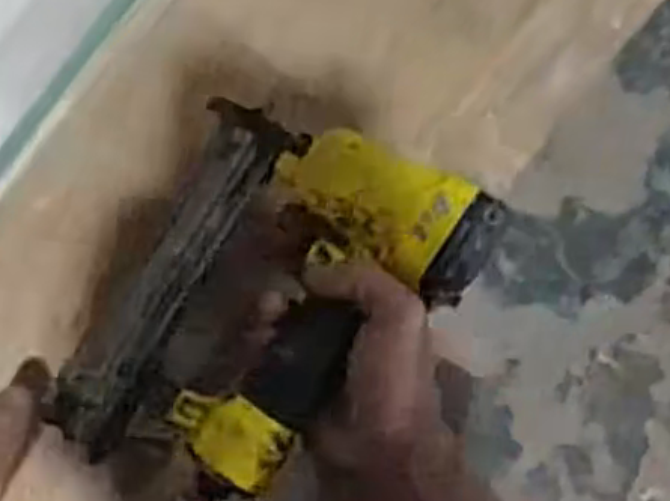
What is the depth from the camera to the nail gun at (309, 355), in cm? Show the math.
Edges: (395, 149), (204, 496)
Physical span parallel to the image plane ≈ 21.8 cm
Span in pixels = √((395 - 204)² + (496 - 149)²) = 396 px
Focal length ≈ 1010 px
Depth = focal length × physical span / span in pixels = 1010 × 21.8 / 396 = 55.6 cm
